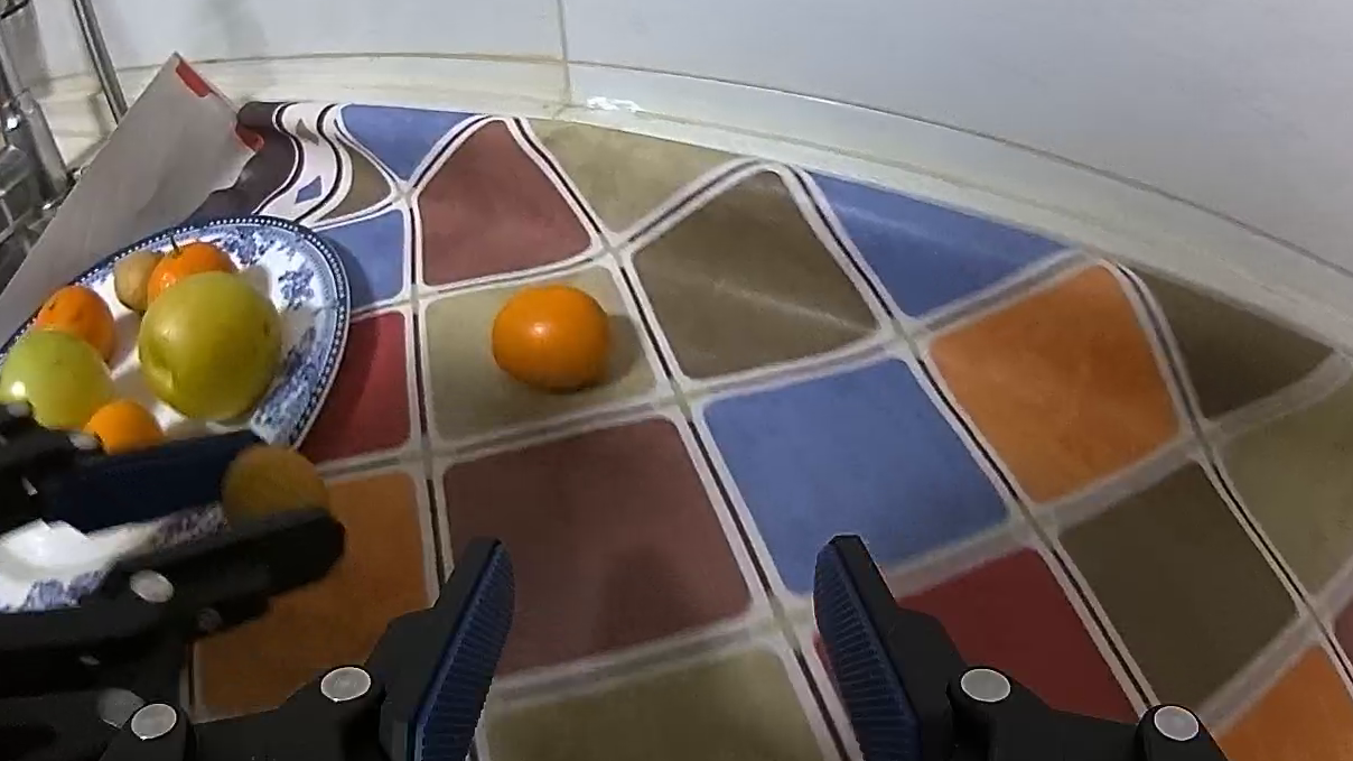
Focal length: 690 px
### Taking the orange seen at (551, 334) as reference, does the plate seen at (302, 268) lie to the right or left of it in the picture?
left

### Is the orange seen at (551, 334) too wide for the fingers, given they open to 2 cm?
Yes.

